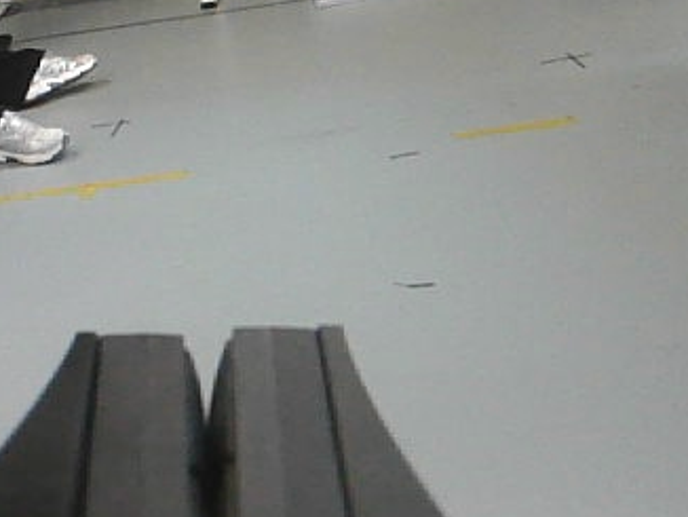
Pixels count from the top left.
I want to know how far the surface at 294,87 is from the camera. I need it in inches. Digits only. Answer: 120.1
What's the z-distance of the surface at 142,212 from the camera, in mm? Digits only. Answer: 2400
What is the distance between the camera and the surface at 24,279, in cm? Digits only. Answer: 217.8
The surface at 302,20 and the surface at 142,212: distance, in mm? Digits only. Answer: 1515
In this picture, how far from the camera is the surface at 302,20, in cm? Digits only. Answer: 367.9
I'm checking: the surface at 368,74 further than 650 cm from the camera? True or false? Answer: false
